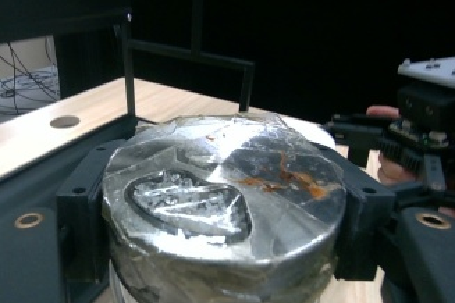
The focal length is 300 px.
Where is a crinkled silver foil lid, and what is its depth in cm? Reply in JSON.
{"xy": [226, 192], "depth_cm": 7.4}
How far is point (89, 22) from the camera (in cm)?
37.3
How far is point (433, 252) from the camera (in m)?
0.057
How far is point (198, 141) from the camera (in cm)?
9.3
